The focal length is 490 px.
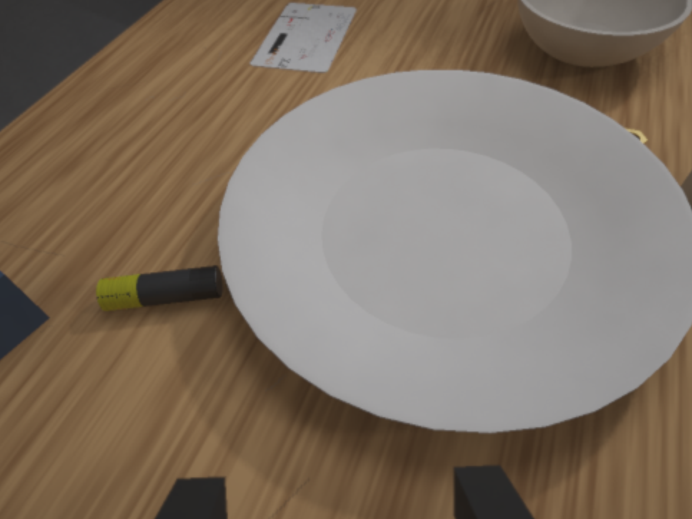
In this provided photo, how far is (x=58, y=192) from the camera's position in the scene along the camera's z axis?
26.4 centimetres

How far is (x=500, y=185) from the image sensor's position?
245 millimetres

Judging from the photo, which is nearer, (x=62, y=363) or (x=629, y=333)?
(x=629, y=333)

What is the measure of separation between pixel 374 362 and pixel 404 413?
0.03 m

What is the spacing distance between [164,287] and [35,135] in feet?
0.54

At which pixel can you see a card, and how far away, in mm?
(304, 37), 346 mm

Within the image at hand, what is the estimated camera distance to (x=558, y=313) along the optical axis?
19.8cm

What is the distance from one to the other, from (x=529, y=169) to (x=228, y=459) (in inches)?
7.59

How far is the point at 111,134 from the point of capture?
29.3cm

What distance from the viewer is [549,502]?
0.534ft

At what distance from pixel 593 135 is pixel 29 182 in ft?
0.97

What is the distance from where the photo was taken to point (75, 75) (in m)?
0.33

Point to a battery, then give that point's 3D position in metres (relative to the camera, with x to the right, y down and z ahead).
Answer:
(159, 288), at (-0.078, 0.012, 0.207)

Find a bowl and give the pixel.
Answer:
(602, 15)

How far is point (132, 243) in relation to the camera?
0.24 meters

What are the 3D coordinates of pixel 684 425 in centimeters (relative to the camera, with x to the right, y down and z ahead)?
(12.1, 5.9, 17.5)

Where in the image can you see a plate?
[460,251]

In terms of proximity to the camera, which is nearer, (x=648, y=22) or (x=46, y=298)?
(x=46, y=298)

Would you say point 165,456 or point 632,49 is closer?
point 165,456

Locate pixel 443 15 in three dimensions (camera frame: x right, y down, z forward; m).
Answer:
(0.071, -0.177, 0.357)

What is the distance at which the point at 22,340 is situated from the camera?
0.686 ft
